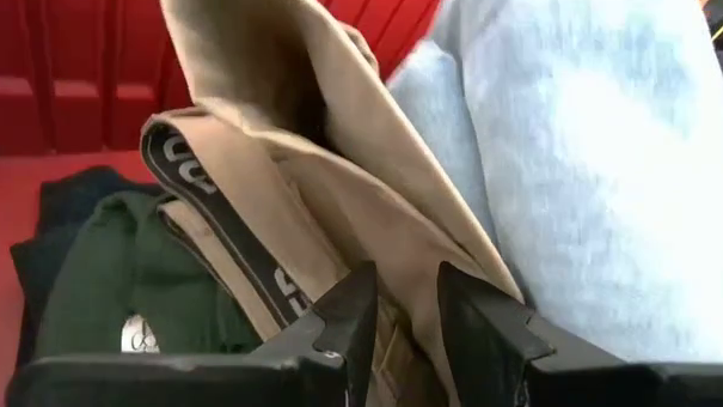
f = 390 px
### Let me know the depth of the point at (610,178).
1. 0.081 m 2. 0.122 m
1. 0.081 m

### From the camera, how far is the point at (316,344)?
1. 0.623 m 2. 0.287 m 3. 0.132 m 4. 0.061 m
4. 0.061 m

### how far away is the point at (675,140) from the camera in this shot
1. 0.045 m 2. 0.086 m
2. 0.086 m

